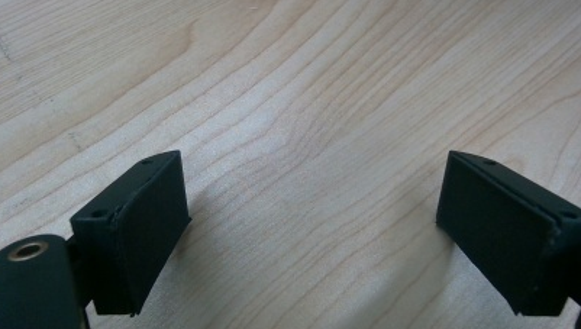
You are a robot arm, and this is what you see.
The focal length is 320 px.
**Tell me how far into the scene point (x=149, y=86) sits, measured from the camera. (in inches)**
4.9

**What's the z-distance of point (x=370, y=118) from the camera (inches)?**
4.7

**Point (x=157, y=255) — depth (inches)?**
3.0

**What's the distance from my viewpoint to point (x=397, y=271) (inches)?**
3.8

